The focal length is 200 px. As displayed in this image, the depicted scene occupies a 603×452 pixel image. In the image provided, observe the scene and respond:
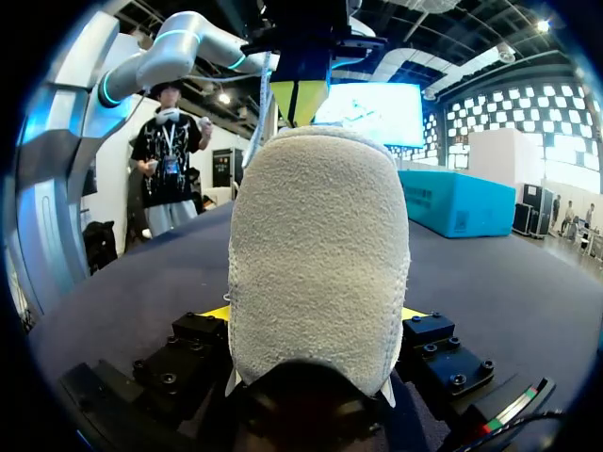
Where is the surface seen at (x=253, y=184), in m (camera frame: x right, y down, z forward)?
(-0.020, -0.016, 0.062)

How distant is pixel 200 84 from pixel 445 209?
5.455 metres

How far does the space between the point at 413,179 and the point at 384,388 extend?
54.0 cm

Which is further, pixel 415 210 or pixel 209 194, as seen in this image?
pixel 209 194

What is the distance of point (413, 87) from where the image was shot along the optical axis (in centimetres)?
123.7

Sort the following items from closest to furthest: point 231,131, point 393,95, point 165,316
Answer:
point 165,316 < point 393,95 < point 231,131

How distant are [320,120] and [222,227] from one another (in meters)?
1.683

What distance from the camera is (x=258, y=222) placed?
0.061m

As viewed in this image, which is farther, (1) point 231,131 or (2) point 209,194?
(1) point 231,131

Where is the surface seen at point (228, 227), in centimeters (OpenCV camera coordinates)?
(-19.6, -0.9, 42.1)

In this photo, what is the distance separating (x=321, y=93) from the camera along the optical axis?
0.382 feet

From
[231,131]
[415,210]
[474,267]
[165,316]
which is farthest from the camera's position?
[231,131]

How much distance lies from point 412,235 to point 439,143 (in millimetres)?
6556

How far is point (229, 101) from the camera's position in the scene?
430.7 centimetres

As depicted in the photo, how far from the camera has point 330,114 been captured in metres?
1.644

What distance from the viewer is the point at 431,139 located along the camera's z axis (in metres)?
5.062

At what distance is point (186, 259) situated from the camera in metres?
0.247

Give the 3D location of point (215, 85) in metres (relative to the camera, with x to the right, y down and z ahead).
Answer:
(-2.535, -3.739, 3.561)

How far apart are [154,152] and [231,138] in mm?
4774

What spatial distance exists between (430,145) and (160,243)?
691.7cm

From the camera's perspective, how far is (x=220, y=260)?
0.254 meters

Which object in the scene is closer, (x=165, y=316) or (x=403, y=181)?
(x=165, y=316)

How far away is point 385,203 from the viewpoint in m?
0.060
